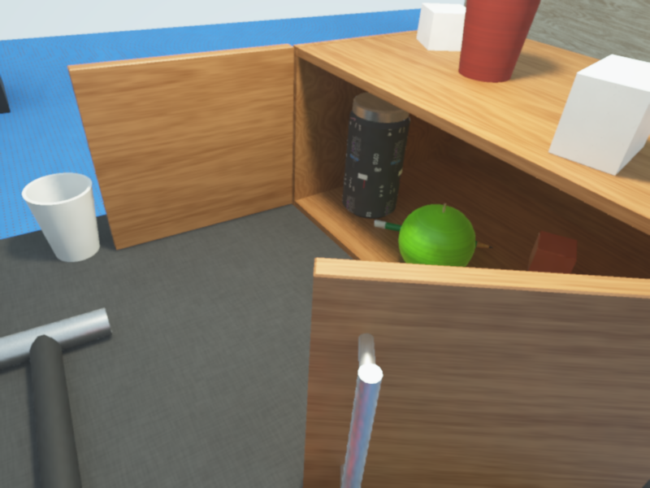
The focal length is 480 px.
Prompt: How much farther off is the jar seen at (374,156) than the spot at (90,144)?
Response: My estimate is 9.0 centimetres.

Prompt: What's the depth to the block seen at (552,254)?
Response: 52.1 centimetres.

Prompt: Does the camera see the spot at (600,240) from a shorter distance than the cup seen at (65,217)?
Response: no

Prompt: how far behind the spot at (543,76), depth-wise, is the spot at (626,246)?
Response: 10.3 centimetres more distance.

